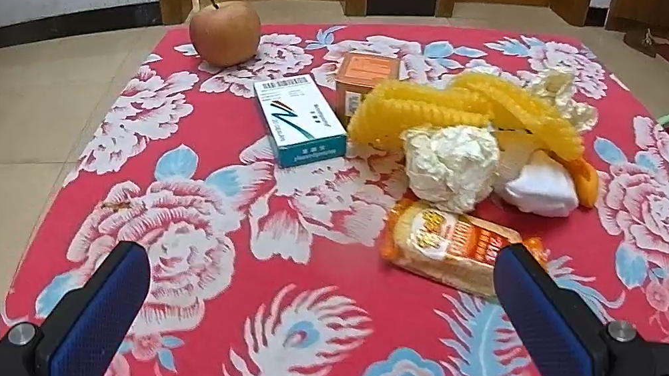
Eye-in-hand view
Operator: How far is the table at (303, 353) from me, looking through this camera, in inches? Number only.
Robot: 6.9
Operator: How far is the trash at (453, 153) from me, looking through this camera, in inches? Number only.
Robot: 8.3
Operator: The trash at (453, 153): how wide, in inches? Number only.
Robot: 2.1
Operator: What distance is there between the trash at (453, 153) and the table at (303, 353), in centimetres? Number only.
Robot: 12.8
